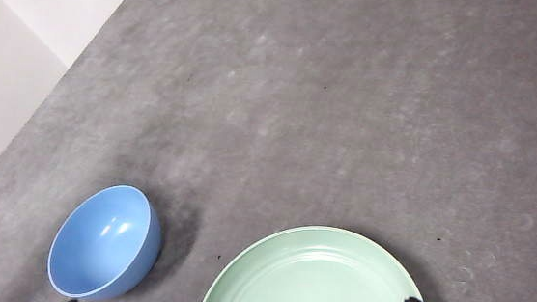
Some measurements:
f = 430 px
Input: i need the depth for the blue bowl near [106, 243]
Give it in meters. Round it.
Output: 0.53 meters
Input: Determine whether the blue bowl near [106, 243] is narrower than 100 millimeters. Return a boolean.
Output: False
